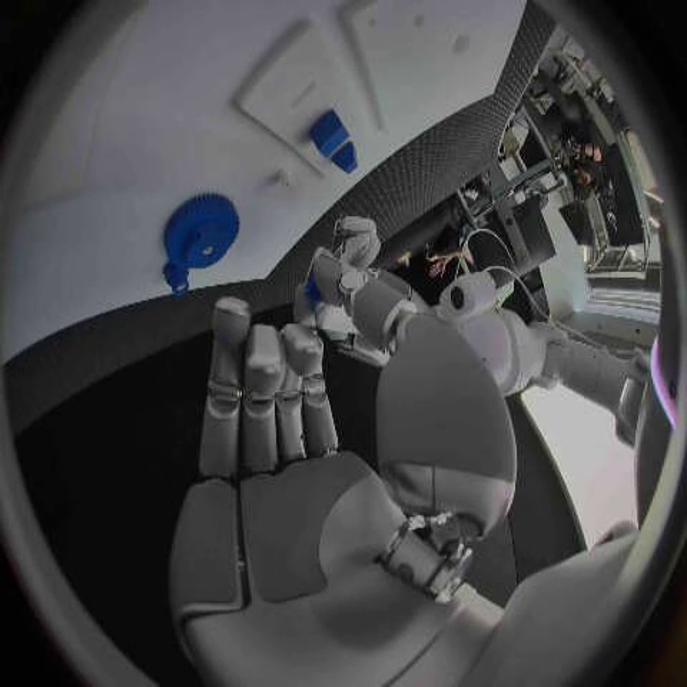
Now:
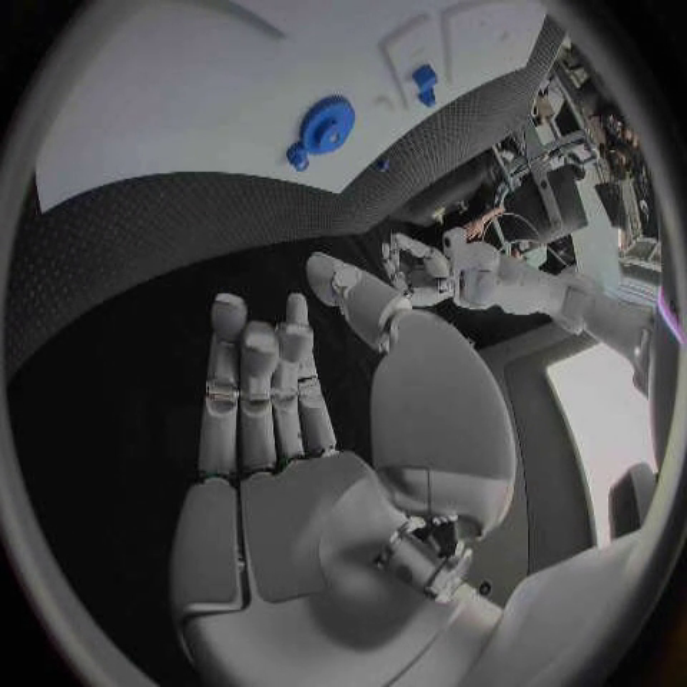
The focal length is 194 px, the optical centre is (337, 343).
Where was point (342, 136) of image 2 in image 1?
[220, 245]
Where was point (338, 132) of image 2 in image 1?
[211, 243]
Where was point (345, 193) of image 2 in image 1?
[276, 274]
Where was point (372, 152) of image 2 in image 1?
[293, 232]
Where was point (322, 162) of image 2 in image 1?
[223, 262]
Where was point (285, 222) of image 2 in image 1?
[207, 316]
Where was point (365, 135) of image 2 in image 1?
[272, 219]
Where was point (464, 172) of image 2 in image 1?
[428, 216]
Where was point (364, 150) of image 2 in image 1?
[279, 234]
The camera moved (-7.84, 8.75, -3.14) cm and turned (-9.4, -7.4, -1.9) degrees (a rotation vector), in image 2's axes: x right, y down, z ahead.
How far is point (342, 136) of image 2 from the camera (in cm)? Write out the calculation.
In image 1: (220, 245)
Lens distortion: too large to triangulate
Depth by eye ≈ 15.9 cm
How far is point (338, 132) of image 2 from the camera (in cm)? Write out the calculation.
In image 1: (211, 243)
Lens distortion: too large to triangulate
Depth by eye ≈ 14.9 cm
